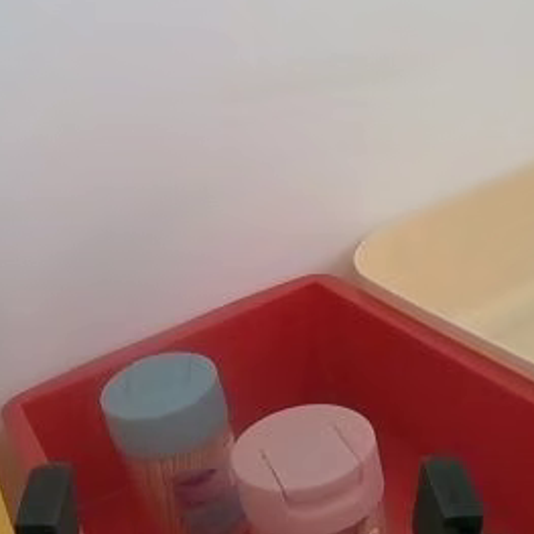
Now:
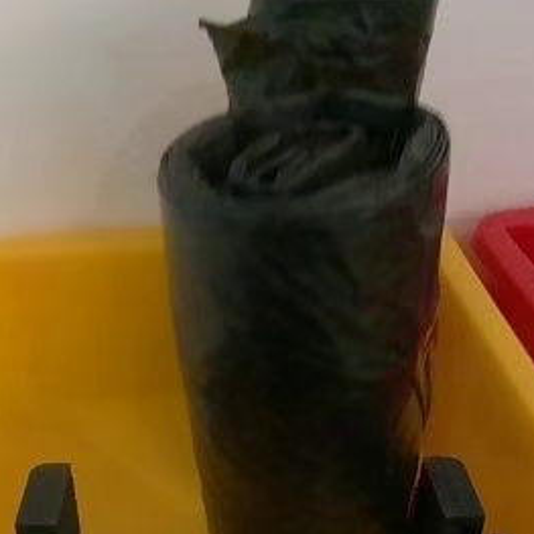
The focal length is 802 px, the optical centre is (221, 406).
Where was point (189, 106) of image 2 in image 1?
out of view
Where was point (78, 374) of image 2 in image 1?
out of view
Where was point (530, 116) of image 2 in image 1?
[3, 326]
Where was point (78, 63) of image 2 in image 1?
out of view
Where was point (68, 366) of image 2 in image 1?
out of view
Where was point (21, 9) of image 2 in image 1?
out of view
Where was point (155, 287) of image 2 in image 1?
out of view
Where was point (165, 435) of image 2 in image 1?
out of view
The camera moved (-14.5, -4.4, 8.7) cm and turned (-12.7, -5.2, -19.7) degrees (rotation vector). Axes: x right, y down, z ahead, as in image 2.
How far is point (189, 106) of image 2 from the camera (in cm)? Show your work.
Match in image 1: out of view, so can't triangulate
Estimated depth ≈ 26.1 cm
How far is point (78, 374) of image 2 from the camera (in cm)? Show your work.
Match in image 1: out of view, so can't triangulate
Estimated depth ≈ 30.7 cm
